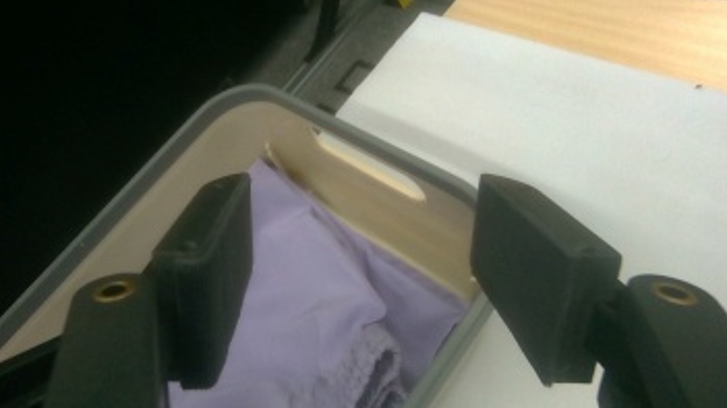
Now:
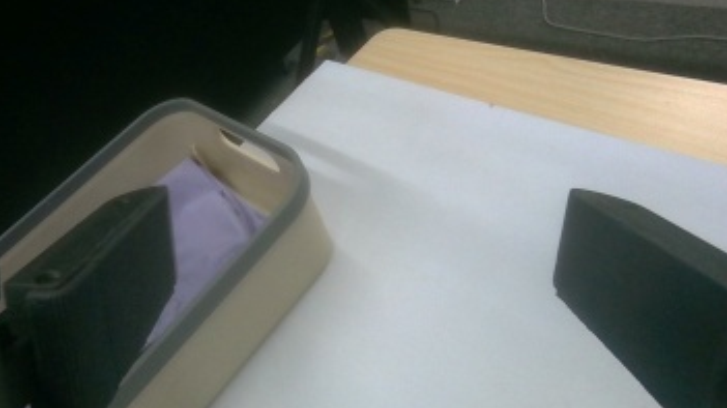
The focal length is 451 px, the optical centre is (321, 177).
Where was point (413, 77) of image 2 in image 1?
[547, 37]
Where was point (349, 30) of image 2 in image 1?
out of view
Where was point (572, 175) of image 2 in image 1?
out of view
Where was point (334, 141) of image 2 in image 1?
[457, 134]
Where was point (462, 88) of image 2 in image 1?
[627, 54]
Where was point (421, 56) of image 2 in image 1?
[553, 7]
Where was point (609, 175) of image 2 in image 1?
out of view
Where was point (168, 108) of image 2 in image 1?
[237, 97]
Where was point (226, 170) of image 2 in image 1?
[311, 176]
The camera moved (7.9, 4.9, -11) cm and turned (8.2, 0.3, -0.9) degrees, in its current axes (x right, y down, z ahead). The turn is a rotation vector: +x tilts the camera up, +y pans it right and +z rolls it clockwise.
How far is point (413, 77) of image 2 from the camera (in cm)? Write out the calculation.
Match in image 1: (547, 37)
Lens distortion: small
With the camera's turn undone = (547, 37) rotated by (-8.2, -0.3, 0.9) degrees = (538, 109)
Shift in x = 538 - 413 = 125 px
Pixels from centre = 538 - 321 = 217 px
Depth = (focal length * move right - pixels from centre * move ahead) / shift = (451 * 7.9 - 217 * (-11)) / 125 = (3562.9 - (-2387)) / 125 = 5949.9 / 125 = 47.6 cm
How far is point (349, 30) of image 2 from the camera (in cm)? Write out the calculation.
Match in image 1: out of view, so can't triangulate
Estimated depth ~ 157.0 cm
